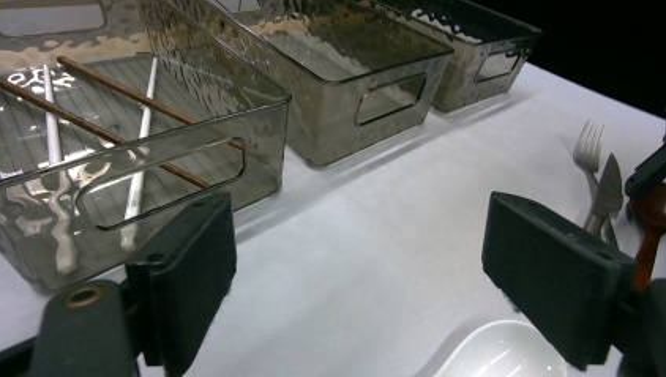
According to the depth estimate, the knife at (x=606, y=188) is 30.8 centimetres from the camera.
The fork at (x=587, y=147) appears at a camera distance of 34.2 centimetres.
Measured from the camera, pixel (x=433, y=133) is 34.3 centimetres away.
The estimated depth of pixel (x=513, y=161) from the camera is 32.8 centimetres.
